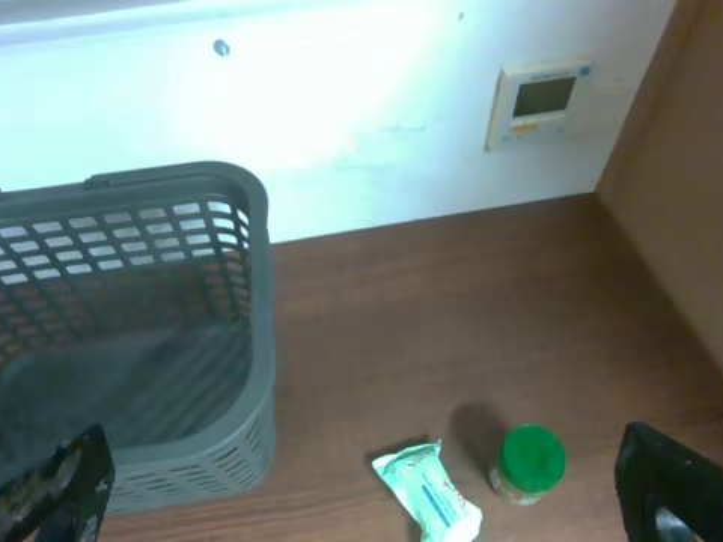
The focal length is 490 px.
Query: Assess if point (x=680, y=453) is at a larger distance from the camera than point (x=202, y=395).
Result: no
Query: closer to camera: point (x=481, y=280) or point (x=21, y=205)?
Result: point (x=21, y=205)
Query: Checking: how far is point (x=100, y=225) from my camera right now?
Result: roughly 52.9 centimetres
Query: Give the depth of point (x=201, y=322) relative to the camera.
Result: roughly 67.5 centimetres
